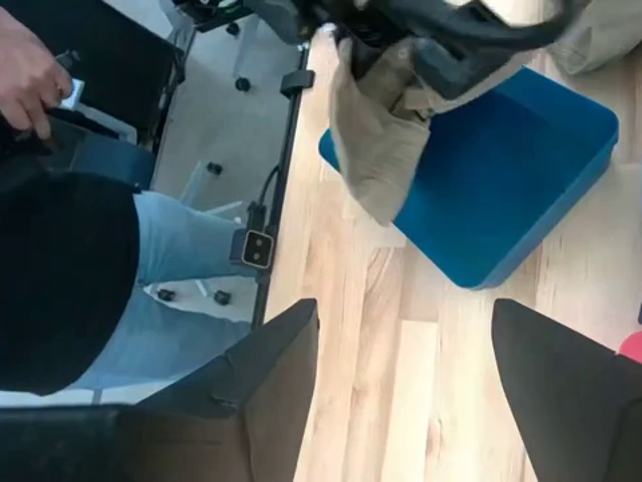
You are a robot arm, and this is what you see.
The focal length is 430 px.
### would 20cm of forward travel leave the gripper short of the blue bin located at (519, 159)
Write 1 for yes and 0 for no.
1

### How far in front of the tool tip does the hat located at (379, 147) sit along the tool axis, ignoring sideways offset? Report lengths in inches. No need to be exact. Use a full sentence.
Looking down the gripper's axis, the fingertips are behind the hat located at (379, 147) by 10in.

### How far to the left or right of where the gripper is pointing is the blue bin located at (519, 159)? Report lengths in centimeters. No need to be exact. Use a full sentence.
Relative to the jaws, the side-to-side position of the blue bin located at (519, 159) is 14cm right.

